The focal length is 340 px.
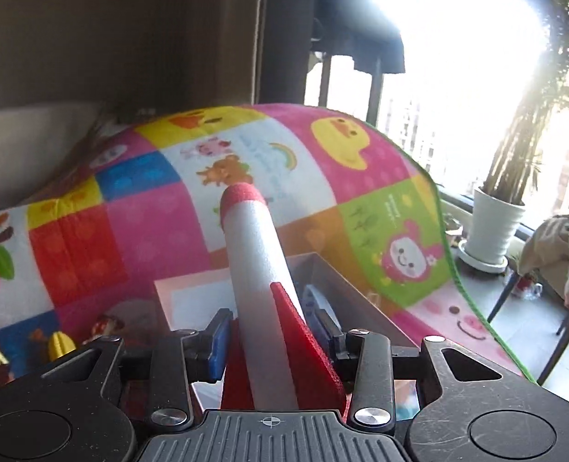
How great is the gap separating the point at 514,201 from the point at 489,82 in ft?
2.605

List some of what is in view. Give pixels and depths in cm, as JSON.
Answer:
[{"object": "potted plant", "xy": [495, 229], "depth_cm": 151.6}, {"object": "open pink box", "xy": [186, 298], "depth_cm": 34.8}, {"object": "colourful cartoon play mat", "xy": [158, 229], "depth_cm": 37.5}, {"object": "white foam rocket", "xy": [255, 261], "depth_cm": 14.0}]

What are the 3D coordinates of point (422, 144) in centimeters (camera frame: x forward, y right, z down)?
(240.8, 104.1, -65.5)

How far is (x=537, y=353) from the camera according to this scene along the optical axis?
3.625 ft

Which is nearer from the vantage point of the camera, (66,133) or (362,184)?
(362,184)

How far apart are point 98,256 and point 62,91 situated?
2.788 ft

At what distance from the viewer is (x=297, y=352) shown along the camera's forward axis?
0.112 meters

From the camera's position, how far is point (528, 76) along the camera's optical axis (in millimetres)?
1320

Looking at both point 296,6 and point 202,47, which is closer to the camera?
point 202,47

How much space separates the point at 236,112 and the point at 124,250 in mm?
338

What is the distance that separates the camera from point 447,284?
0.516 m

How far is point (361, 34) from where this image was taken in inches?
57.11

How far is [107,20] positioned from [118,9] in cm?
5.2

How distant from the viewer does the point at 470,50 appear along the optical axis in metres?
1.736

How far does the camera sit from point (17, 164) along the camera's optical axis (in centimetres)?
70.1

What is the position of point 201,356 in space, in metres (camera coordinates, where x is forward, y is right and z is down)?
(0.094, -0.024, 0.037)

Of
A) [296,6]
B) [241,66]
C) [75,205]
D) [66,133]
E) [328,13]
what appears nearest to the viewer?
[75,205]

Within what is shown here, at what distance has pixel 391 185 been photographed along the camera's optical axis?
562 millimetres
